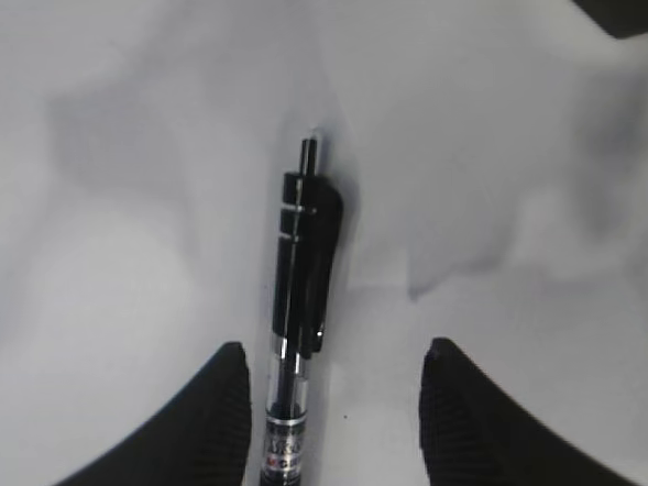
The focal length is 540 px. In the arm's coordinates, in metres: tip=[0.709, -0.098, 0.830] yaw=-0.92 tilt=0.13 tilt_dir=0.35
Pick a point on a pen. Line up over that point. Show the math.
Pen: at (297, 275)
Spot straight below the gripper: (328, 313)
Offset right in the picture ≈ -0.007 m
Offset up in the picture ≈ 0.012 m
Picture right, in the arm's axes = (cos(yaw), sin(yaw)) = (cos(-0.92), sin(-0.92)) = (0.606, -0.796)
Picture up, in the arm's axes = (-sin(yaw), cos(yaw)) = (0.796, 0.606)
Move = offset right * picture right + offset up * picture up = -0.007 * (0.606, -0.796) + 0.012 * (0.796, 0.606) = (0.005, 0.013) m
Target = tip + move = (0.709, -0.098) + (0.005, 0.013) = (0.714, -0.085) m
Length of the move = sqrt(0.005^2 + 0.013^2) = 0.014 m
Lined up before moving (within 0.02 m)? 0.014 < 0.02, so yes
